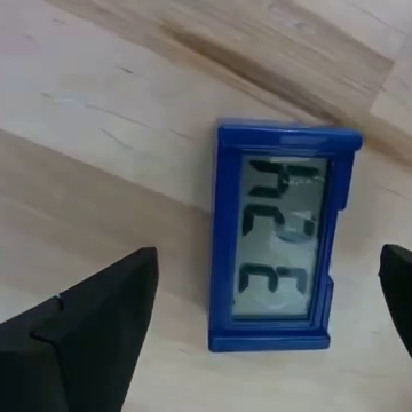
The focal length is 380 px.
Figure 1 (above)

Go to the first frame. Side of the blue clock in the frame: right.
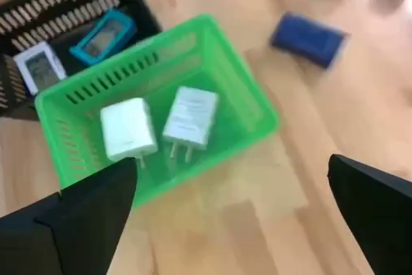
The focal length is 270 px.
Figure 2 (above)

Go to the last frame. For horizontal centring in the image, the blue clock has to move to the right.
